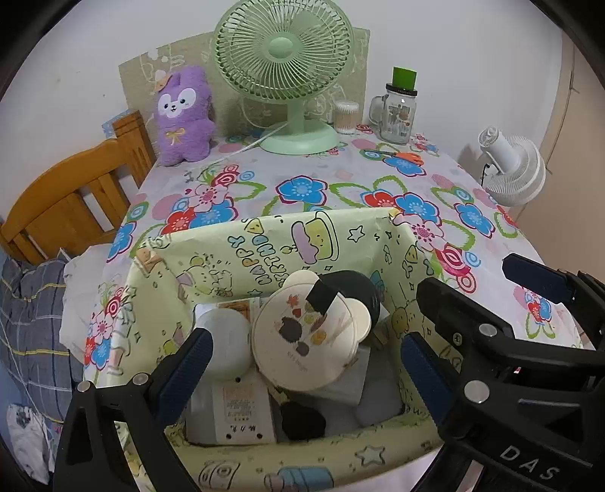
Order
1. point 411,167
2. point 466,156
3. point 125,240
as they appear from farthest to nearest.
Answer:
point 466,156 → point 411,167 → point 125,240

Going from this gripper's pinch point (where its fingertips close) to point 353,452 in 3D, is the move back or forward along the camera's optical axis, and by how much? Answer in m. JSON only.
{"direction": "back", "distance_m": 0.056}

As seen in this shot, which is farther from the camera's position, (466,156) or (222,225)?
(466,156)

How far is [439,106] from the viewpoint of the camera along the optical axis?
0.506 metres

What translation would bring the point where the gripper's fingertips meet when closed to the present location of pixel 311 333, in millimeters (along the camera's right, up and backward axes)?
(5, -8, -12)

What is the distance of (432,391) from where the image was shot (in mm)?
70

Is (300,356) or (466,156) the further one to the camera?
(466,156)

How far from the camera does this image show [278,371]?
0.139m

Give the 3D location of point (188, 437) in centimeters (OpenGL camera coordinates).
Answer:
(-9.1, -13.4, -12.7)

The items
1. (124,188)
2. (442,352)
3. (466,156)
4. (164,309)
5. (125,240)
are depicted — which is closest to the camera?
(442,352)

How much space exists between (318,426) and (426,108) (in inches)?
30.81

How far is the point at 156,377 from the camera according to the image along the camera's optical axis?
6.6cm

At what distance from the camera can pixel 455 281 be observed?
0.233 m

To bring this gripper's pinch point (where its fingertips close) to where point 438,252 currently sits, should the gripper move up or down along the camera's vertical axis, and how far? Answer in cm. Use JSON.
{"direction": "up", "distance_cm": 5.0}

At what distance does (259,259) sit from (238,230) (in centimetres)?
2.9

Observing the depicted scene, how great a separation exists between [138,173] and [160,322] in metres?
0.513

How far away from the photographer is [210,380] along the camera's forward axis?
0.496 ft

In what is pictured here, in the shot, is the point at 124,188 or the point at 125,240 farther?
the point at 124,188

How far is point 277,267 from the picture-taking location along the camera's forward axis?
180mm

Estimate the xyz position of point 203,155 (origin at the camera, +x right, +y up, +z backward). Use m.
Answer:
(-0.212, 0.228, -0.416)

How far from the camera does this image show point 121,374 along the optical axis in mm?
89

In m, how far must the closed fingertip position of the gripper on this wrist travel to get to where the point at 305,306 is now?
0.023

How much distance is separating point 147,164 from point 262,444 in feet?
1.977

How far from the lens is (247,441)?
0.401ft

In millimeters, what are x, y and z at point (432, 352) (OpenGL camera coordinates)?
(54, -37, -83)

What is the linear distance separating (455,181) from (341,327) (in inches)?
16.45

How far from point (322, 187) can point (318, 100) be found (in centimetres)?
31.9
